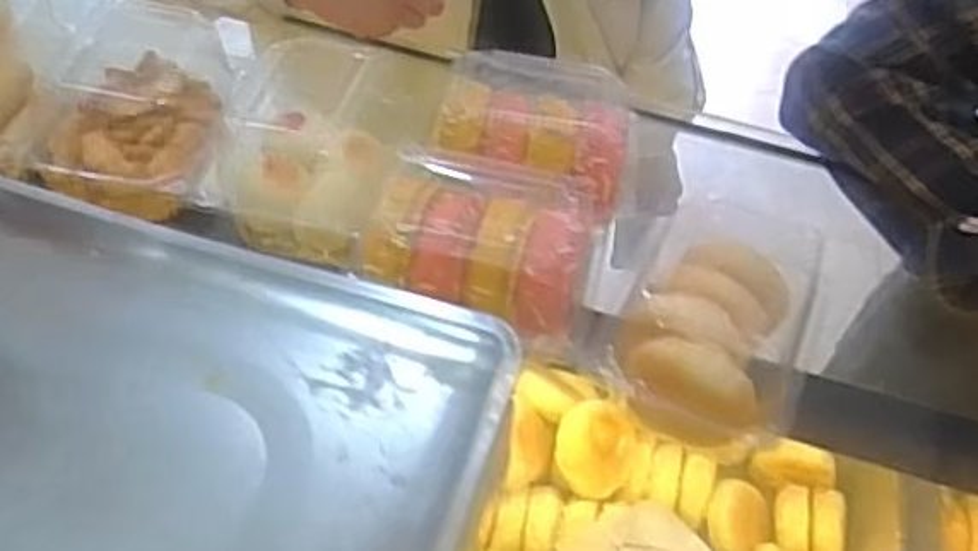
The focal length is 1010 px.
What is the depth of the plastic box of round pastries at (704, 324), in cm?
54.0
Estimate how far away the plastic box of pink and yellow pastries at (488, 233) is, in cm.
56.0
